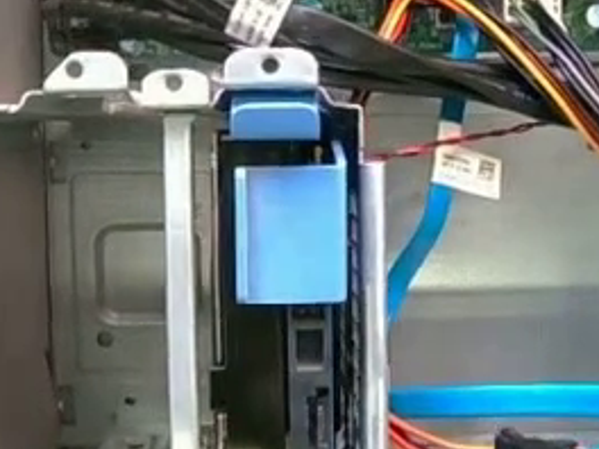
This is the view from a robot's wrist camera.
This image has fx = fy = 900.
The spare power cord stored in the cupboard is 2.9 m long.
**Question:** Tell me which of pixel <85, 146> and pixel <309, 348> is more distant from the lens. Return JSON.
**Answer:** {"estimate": "pixel <85, 146>"}

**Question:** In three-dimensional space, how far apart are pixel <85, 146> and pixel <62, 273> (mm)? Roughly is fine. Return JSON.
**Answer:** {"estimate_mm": 46}

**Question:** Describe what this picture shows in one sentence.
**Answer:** The picture shows the inside of an electronic device's metal case, with a blue part among metal brackets and several coloured cables around it.

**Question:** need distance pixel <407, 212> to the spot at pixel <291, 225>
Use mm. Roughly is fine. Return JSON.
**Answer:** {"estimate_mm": 132}

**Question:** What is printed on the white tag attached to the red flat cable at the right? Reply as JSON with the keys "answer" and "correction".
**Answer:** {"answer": null, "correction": "The flat cable with the white tag at the right is blue, not red, and the print on its tag is too blurry to read."}

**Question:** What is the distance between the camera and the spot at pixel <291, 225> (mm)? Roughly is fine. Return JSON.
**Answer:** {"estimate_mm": 170}

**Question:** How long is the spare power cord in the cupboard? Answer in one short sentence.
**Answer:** The spare power cord is 2.9 m long.

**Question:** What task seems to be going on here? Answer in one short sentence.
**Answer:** It looks like work on the inside of a computer or similar electronic device, perhaps fitting or removing a part.

